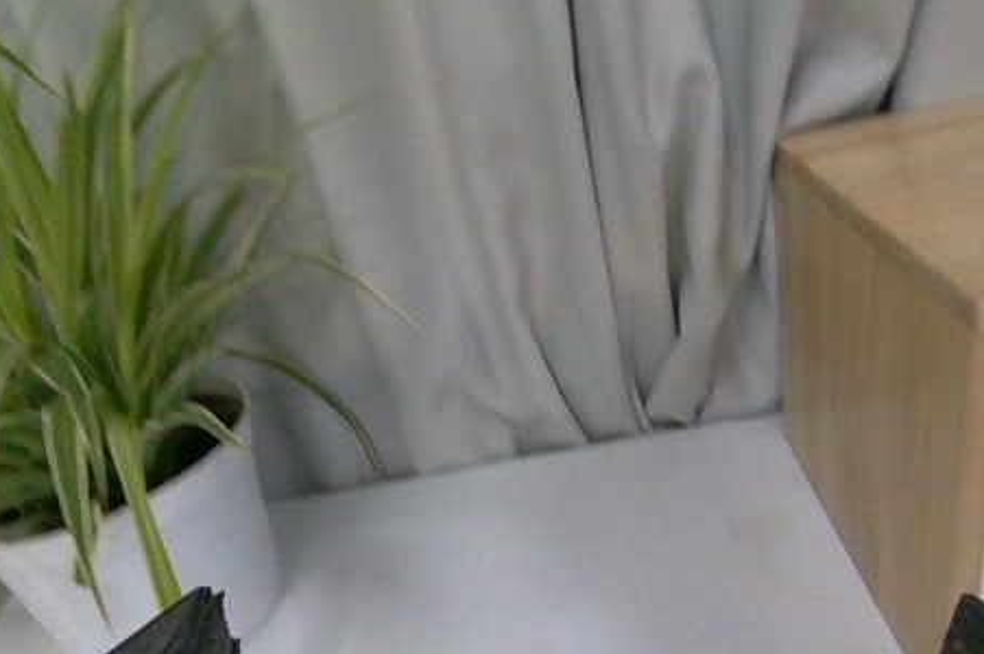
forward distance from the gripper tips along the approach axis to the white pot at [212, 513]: 32.5 centimetres.
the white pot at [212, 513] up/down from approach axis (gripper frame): Down by 20.1 centimetres.
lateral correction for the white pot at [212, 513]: Left.
